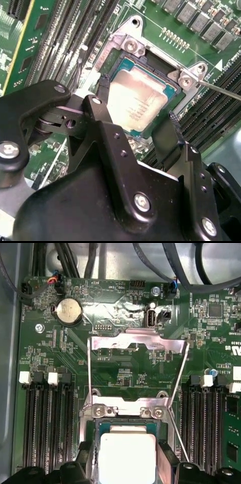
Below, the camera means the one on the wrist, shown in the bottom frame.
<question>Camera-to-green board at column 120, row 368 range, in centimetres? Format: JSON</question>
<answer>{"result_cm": 16.7}</answer>
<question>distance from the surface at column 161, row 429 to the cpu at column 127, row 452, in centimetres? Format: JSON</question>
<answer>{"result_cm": 3.4}</answer>
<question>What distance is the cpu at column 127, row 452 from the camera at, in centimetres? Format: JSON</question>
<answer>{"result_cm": 14.7}</answer>
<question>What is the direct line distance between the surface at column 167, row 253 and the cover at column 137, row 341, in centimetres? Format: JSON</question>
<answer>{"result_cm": 6.5}</answer>
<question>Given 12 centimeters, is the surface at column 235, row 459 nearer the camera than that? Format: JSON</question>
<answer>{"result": false}</answer>
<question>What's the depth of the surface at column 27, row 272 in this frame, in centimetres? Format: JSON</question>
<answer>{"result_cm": 17.2}</answer>
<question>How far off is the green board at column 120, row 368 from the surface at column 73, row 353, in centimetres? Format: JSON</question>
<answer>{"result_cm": 4.0}</answer>
